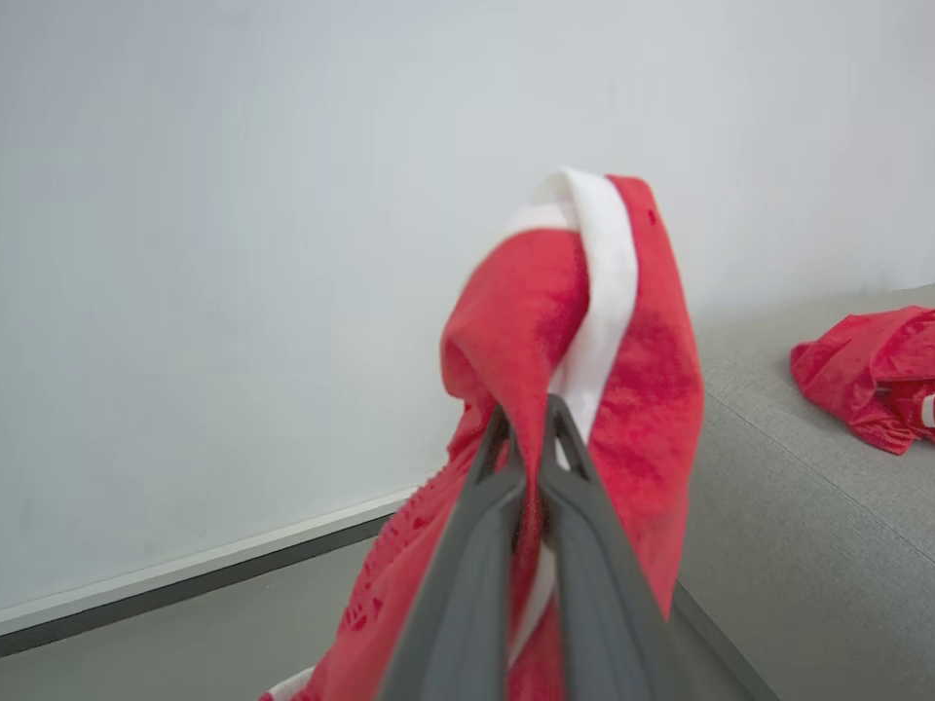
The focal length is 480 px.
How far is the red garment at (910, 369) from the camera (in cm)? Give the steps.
Real size ≈ 12.2 cm
Edge pixels: (902, 308), (919, 438)
Apparent size = sqrt((919 - 902)^2 + (438 - 308)^2) = 131 px
Distance from the camera = focal length * real size / apparent size = 480 * 12.2 / 131 = 44.7 cm
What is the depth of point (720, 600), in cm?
51.2
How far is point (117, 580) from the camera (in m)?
0.495
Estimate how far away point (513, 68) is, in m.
0.444
